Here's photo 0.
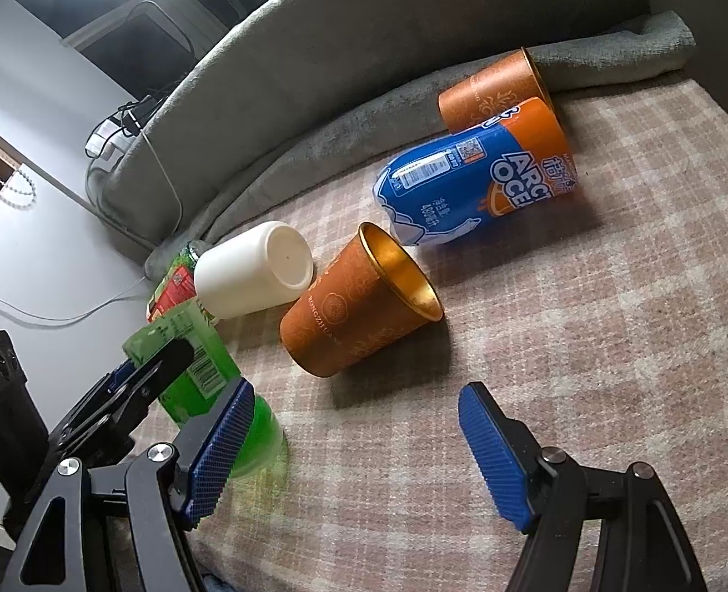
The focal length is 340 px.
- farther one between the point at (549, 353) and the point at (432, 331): point at (432, 331)
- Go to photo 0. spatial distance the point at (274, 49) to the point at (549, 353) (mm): 344
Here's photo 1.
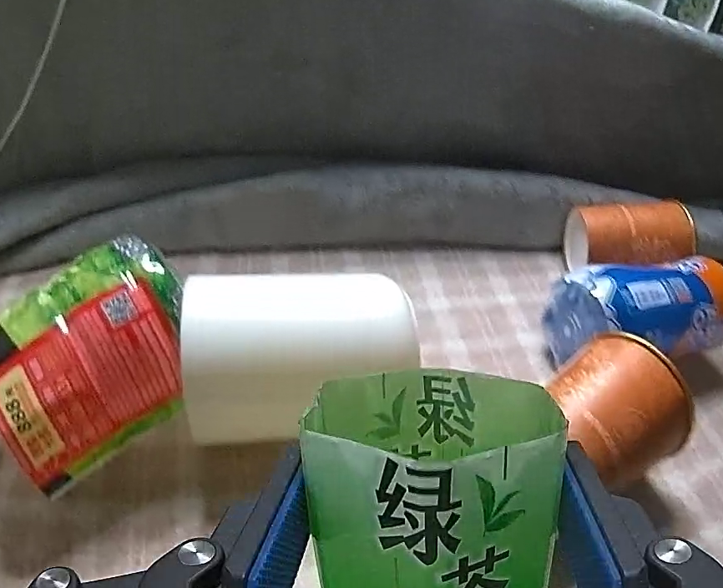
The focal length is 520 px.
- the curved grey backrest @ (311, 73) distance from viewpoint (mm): 314
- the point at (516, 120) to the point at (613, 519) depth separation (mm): 273
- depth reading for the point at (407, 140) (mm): 354
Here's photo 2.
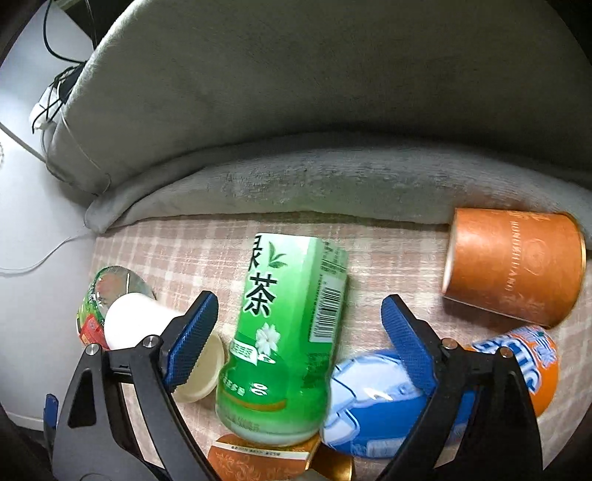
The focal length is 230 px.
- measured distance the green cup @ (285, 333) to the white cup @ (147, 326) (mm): 111
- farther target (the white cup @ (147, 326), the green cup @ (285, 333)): white cup
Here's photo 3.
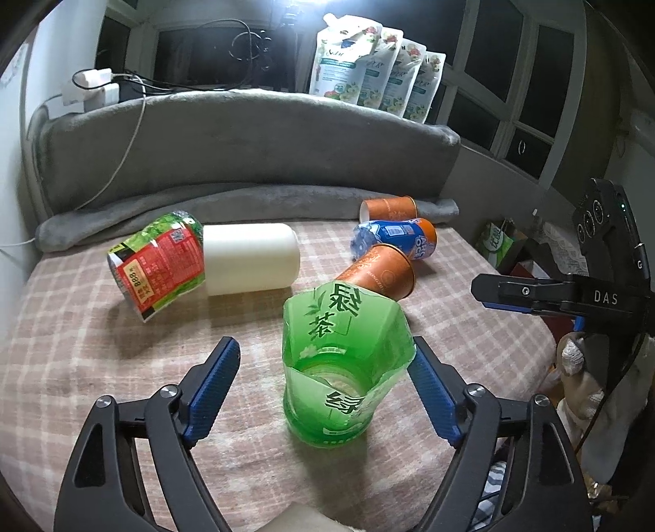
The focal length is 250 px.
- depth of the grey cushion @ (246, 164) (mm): 351
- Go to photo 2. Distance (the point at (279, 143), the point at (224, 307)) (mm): 132
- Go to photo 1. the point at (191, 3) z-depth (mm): 270
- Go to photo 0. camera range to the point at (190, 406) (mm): 170
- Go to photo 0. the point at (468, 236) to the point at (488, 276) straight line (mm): 37
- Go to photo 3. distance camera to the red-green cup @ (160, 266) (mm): 184
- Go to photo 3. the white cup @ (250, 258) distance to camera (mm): 226
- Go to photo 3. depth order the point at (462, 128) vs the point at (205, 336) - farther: point at (462, 128)
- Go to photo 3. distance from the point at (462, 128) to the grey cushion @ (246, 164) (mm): 1553
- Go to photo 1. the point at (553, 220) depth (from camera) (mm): 356
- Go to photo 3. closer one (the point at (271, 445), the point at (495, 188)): point at (271, 445)
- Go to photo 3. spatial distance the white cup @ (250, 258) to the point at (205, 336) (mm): 85
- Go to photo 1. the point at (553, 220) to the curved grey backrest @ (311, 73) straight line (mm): 201
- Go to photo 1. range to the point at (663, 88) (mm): 341
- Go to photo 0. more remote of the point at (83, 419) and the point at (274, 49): point at (274, 49)
